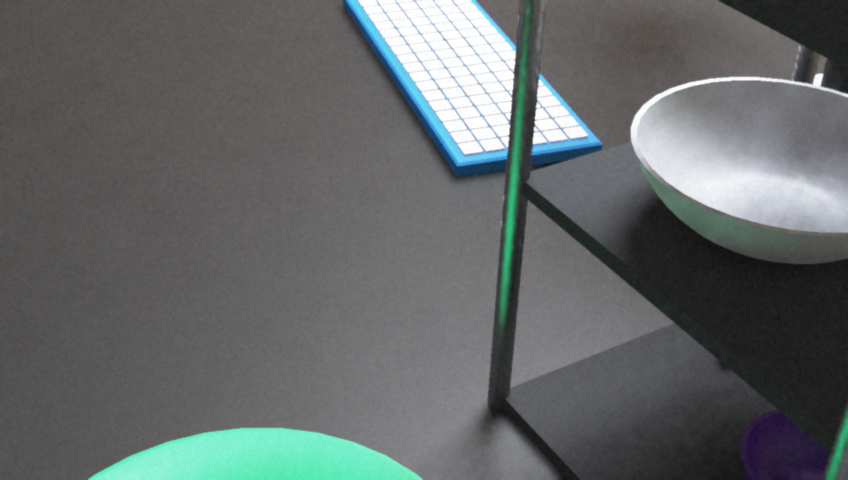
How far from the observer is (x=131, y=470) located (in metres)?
0.66

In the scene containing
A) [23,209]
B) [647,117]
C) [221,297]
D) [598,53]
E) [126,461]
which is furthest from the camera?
[598,53]

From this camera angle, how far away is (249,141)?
1.00 meters

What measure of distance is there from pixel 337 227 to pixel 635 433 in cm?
29.9

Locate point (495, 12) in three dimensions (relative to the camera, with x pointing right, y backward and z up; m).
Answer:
(0.075, -1.234, 0.239)

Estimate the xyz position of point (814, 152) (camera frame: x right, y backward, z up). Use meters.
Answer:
(0.214, -0.644, 0.048)

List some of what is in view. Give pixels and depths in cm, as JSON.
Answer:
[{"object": "bowl", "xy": [752, 165], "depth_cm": 64.8}]

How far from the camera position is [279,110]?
3.435ft

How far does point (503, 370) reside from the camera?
0.72m

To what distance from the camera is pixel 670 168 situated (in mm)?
625

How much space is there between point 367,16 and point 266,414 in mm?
566

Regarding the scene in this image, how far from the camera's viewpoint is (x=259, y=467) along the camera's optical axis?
672 millimetres

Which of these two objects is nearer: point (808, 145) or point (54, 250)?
point (808, 145)

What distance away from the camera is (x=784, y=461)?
0.69m

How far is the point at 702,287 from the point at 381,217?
386 mm

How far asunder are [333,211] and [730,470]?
0.37 metres

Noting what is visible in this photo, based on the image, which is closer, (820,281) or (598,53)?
(820,281)

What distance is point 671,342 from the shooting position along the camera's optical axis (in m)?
0.78
